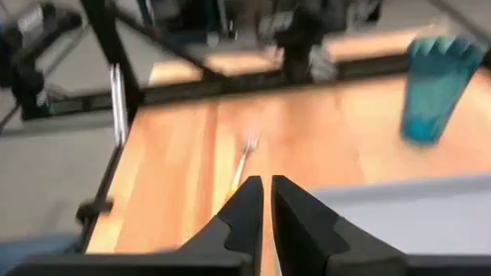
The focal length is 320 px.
Which side should I shove the cup from, left or right, so it slides out of the frame across the closer side edge? Answer in JSON.
Answer: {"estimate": "left"}
Would the cup have to move rightward in the picture to reach its centre? Answer in JSON.
Answer: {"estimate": "no"}
Relative to the tray at <431, 211>, is steering to the left a move away from or toward it? Answer in JSON.
Answer: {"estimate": "away from"}
